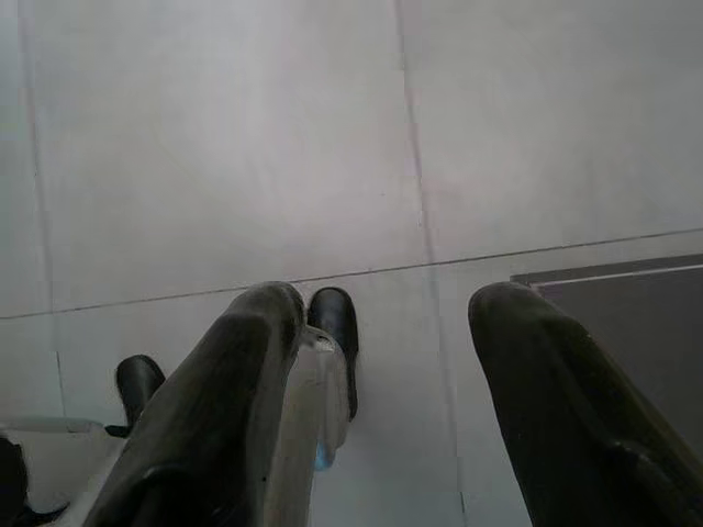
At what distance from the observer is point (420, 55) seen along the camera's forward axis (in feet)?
2.076

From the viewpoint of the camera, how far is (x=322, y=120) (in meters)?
0.644

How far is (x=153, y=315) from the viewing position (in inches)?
26.37

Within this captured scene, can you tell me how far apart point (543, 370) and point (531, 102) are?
0.648m

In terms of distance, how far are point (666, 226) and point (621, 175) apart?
96 mm

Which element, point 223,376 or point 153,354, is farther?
point 153,354

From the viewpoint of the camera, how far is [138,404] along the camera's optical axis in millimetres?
640

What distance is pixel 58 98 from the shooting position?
2.185 feet

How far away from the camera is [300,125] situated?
0.646 meters

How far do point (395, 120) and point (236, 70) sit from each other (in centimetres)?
24.6

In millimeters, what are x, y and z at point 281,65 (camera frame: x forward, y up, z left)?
(644, 283, 105)

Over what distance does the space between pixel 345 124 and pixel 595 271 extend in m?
0.416

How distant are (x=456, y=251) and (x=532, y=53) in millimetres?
302

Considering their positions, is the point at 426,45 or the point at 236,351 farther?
the point at 426,45

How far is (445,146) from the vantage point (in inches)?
25.05

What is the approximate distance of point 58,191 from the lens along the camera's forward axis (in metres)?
0.670

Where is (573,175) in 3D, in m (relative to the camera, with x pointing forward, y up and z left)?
(0.630, 0.120, -0.315)

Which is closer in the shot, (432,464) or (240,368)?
(240,368)

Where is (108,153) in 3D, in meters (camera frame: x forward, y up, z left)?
(0.665, 0.160, 0.372)

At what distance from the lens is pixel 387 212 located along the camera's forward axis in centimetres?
64.5

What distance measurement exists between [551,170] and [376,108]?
268 millimetres
